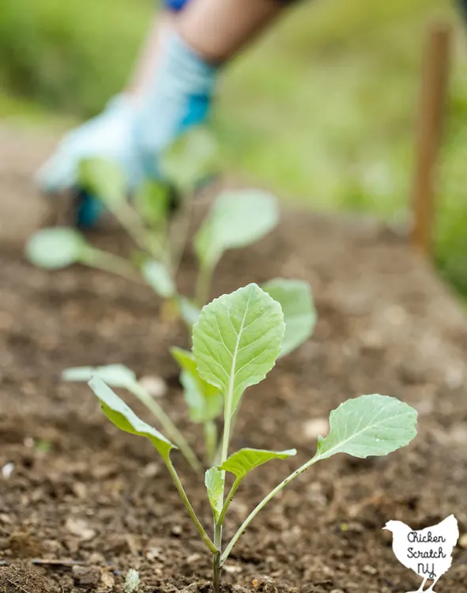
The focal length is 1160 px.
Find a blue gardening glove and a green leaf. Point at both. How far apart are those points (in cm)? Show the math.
Blue gardening glove: pixel (135, 127), depth ≈ 125.0 cm
Green leaf: pixel (237, 341), depth ≈ 70.6 cm
Difference across the image ≈ 23.5 cm
Depth difference = 125.0 - 70.6 = 54.4 cm
Total distance = √(difference across the image² + depth difference²) = √(23.5² + 54.4²) = 59.3 cm
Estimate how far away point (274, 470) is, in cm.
86.6
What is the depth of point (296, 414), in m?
0.946
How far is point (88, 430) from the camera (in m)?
0.896
